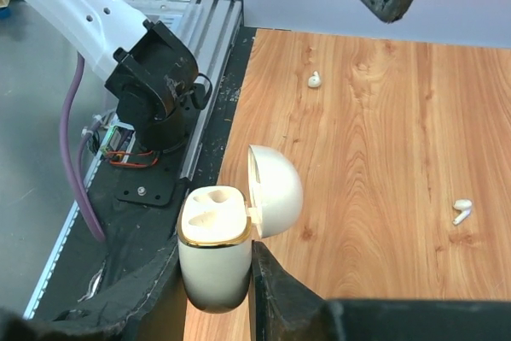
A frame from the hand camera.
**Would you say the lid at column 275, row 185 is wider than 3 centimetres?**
no

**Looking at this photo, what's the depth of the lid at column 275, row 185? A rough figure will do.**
Roughly 10 centimetres from the viewpoint.

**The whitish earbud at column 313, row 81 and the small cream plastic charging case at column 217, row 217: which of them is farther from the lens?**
I'd go with the whitish earbud.

